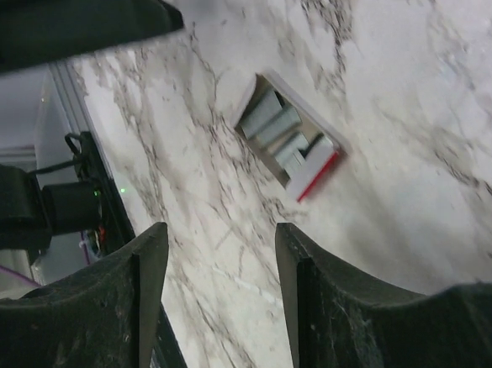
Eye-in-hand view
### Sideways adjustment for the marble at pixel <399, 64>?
right: 0.081 m

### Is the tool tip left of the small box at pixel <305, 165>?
yes

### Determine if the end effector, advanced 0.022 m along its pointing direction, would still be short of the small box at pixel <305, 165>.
yes

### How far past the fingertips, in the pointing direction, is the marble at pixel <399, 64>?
0.056 m

